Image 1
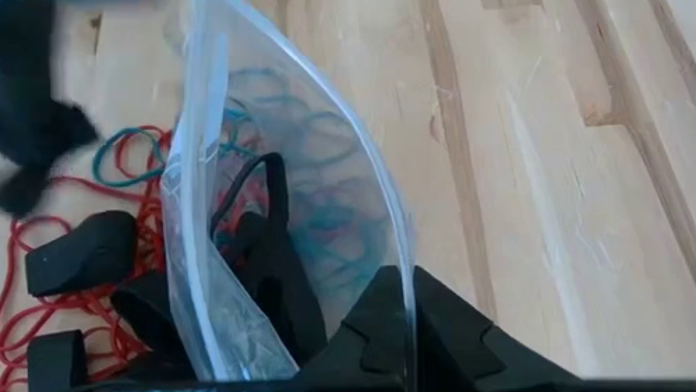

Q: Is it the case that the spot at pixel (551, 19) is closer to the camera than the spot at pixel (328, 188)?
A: nope
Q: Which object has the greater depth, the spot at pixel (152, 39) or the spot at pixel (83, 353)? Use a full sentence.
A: Of the two, the spot at pixel (152, 39) and the spot at pixel (83, 353), the farther is the spot at pixel (152, 39).
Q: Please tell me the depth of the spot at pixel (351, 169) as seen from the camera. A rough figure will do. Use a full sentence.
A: The range from the camera to the spot at pixel (351, 169) is 261 mm.
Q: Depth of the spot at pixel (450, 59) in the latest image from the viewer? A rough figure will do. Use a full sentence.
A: The spot at pixel (450, 59) in the latest image appears at a camera distance of 299 mm.
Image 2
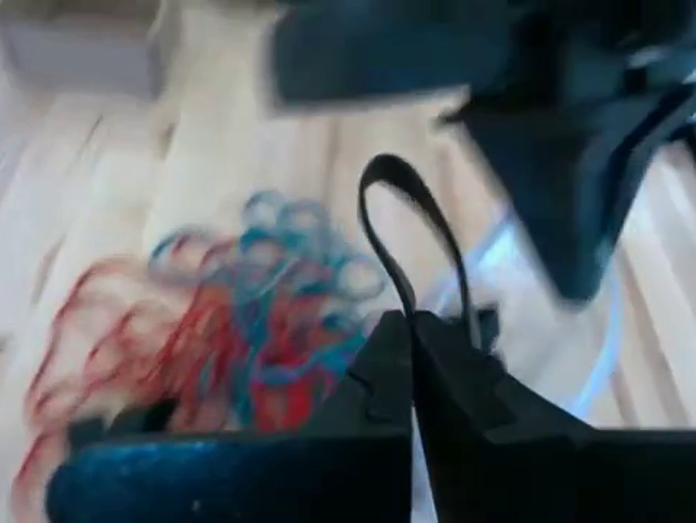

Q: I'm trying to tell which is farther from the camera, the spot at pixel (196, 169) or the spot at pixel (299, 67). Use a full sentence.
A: Out of the spot at pixel (196, 169) and the spot at pixel (299, 67), the one further from the camera is the spot at pixel (196, 169).
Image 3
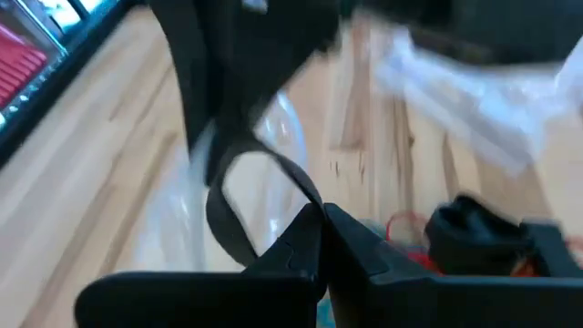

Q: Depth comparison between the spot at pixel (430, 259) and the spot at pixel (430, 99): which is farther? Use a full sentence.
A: Of the two, the spot at pixel (430, 259) and the spot at pixel (430, 99), the farther is the spot at pixel (430, 99).
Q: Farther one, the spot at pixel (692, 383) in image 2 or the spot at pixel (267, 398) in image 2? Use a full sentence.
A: As for the spot at pixel (692, 383) in image 2 and the spot at pixel (267, 398) in image 2, the farther away is the spot at pixel (692, 383) in image 2.
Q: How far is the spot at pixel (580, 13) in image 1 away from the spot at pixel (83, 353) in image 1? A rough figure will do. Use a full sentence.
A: The straight-line distance between the spot at pixel (580, 13) in image 1 and the spot at pixel (83, 353) in image 1 is 365 mm.
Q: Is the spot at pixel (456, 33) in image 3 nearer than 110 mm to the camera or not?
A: yep
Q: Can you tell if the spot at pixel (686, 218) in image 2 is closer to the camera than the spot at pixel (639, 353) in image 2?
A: nope
